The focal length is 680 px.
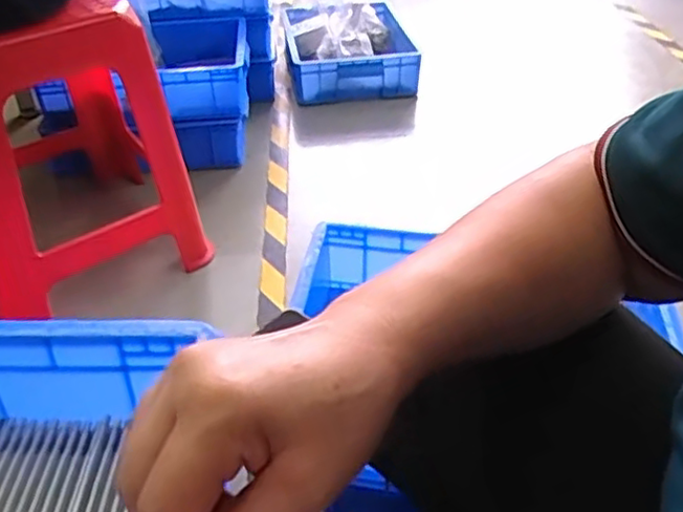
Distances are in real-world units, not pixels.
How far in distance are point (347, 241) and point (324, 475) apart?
25.24 inches

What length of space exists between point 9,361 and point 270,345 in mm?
259

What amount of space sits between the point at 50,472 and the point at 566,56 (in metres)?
2.114

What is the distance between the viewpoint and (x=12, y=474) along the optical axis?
433mm

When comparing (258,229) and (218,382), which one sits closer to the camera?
(218,382)

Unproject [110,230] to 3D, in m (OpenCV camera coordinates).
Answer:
(-0.337, -0.037, 0.978)

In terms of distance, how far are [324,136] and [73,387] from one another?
3.625ft

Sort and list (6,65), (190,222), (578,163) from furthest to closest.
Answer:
(190,222)
(6,65)
(578,163)

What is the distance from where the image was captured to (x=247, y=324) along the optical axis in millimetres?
1142

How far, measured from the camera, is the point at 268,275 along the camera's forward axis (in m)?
1.117

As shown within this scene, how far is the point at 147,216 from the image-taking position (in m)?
1.012

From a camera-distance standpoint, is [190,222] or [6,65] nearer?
[6,65]

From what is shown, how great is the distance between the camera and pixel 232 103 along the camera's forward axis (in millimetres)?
1301

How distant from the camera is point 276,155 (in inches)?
56.39

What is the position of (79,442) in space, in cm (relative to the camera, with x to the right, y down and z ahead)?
(-17.8, 12.6, 46.1)

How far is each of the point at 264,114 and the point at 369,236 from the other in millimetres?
750

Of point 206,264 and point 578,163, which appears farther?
point 206,264

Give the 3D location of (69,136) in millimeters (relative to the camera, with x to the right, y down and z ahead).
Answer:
(-483, -211, 1178)

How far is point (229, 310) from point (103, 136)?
39.7 centimetres

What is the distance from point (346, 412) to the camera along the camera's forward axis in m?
0.253

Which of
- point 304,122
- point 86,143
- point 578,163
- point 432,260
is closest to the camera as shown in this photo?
point 432,260

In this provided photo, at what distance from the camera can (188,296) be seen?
3.647ft

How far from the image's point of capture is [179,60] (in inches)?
56.13
